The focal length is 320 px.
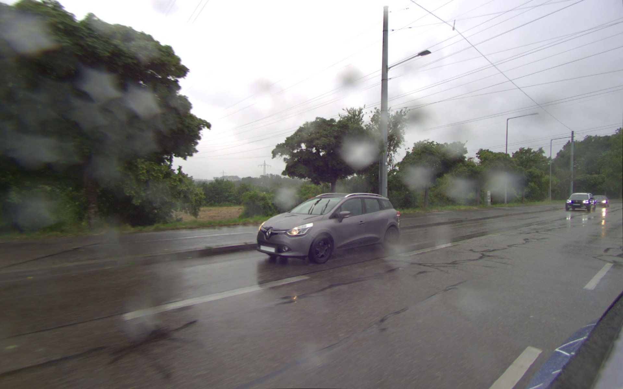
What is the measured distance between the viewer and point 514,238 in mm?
10674

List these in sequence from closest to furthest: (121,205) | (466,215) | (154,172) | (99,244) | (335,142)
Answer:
(99,244) → (335,142) → (466,215) → (154,172) → (121,205)

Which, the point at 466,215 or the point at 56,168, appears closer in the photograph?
the point at 56,168

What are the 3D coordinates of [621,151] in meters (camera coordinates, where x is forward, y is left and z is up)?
(77.10, -75.11, 8.96)

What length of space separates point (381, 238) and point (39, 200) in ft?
64.9

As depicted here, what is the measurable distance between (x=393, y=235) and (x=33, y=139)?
379 inches

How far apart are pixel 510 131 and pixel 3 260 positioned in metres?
37.0

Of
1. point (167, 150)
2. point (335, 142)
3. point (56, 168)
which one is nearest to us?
point (56, 168)

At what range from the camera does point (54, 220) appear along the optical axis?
1902 centimetres

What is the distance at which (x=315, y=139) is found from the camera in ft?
44.8

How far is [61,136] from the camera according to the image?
27.9 ft

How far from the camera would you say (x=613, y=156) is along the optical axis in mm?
76018

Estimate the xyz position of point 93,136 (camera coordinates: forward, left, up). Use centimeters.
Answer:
(856, 569, 140)

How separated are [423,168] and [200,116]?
14.2 m

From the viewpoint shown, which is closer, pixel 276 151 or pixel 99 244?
pixel 99 244

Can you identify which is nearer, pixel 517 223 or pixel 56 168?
pixel 56 168

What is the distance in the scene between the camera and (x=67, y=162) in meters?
8.62

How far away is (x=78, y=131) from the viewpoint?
839 centimetres

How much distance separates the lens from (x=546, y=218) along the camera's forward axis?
18.8 meters

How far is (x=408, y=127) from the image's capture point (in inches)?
868

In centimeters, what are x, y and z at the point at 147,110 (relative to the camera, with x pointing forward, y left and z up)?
(1090, 539, 263)

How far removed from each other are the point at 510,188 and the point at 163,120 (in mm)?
41220

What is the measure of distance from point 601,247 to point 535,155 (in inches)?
2027
